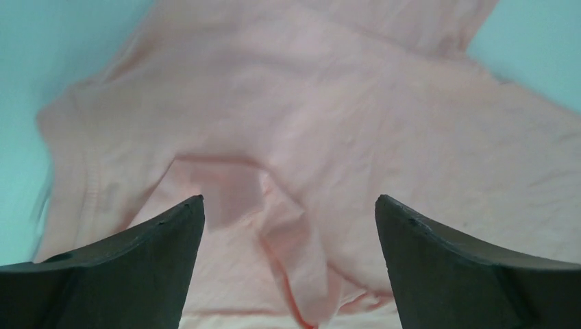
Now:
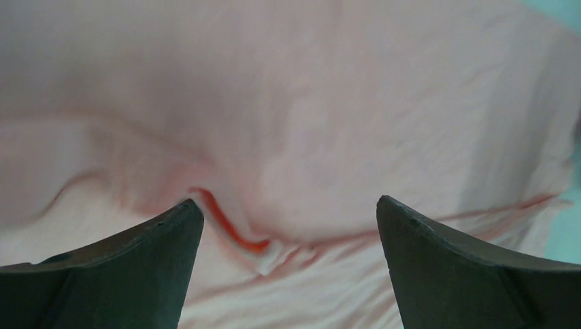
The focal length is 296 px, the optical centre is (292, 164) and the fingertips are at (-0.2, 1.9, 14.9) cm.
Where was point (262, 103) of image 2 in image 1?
[364, 175]
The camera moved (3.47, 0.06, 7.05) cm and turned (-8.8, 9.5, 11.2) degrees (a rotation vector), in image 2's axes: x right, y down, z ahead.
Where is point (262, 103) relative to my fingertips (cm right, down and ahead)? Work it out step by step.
Match in image 1: (364, 175)
Lens distortion: small
With the camera's turn undone = (364, 175) rotated by (8.8, -9.5, -11.2) degrees = (311, 121)
Disparity in x = 311 - 262 = 49 px
Pixels from centre = 311 - 292 = 19 px
Depth = (focal length · move right - pixels from centre · move ahead) / disparity = (296 · 3.47 - 19 · 7.05) / 49 = (1027.12 - 133.95) / 49 = 893.17 / 49 = 18.2 cm
Right of the camera = (x - centre x) · depth / focal length = (262 - 292) · 18.2 / 296 = -1.8 cm
Down from the camera = (y - centre y) · depth / focal length = (103 - 164) · 18.2 / 296 = -3.8 cm
Offset = (right, down, depth) - fingertips = (-1.8, -3.8, 18.2) - (-0.2, 1.9, 14.9) = (-1.6, -5.7, 3.3) cm
Is that point where the fingertips would close? no
